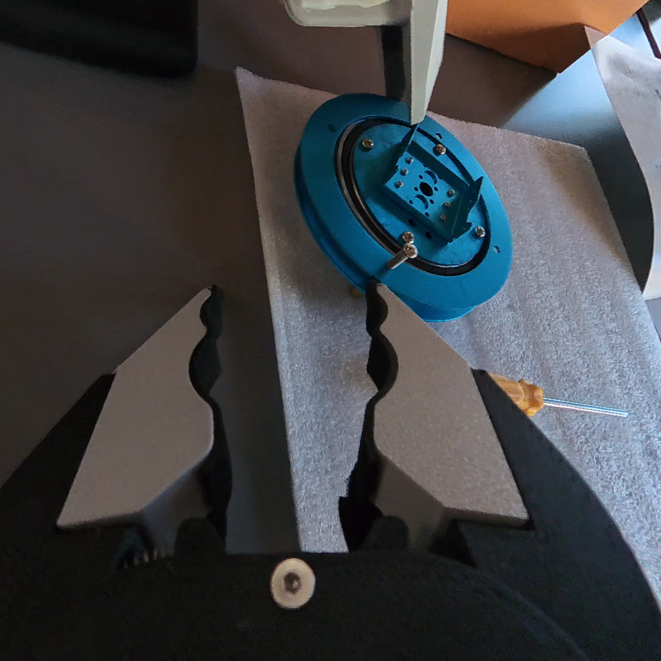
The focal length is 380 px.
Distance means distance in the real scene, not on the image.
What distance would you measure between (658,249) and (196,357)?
13.35 inches

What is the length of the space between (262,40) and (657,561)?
1.145ft

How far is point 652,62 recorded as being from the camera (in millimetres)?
342

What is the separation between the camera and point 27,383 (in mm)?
115

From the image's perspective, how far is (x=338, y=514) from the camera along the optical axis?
0.148 meters

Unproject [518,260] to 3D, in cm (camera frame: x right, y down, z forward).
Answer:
(11.2, -4.3, 23.9)

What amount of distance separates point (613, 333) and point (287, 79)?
25.2cm

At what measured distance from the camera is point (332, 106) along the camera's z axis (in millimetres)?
178

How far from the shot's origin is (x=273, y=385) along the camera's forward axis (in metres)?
0.152

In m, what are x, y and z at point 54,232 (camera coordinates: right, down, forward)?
(-0.103, -0.036, 0.130)

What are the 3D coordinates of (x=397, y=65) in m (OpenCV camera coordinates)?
(0.032, -0.134, 0.190)

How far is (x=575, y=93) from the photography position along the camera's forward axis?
33.9cm

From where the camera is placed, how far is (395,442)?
0.076 m

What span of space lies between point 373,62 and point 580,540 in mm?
265

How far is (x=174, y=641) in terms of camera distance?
0.045m

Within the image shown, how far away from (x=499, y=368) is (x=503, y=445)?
0.141m

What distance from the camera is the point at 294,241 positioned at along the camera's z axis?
0.173 meters

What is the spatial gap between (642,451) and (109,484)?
0.281 metres
